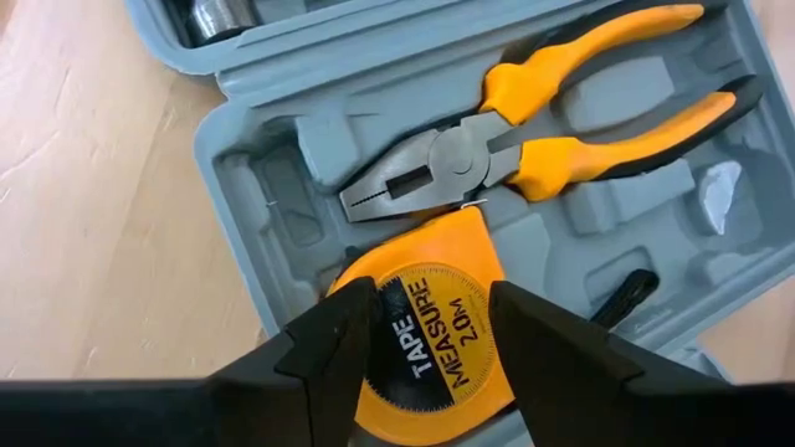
[request] My hand camera: how far up or down to the round yellow tape measure at (x=429, y=329) from my aim?
[reply] down 0.3 centimeters
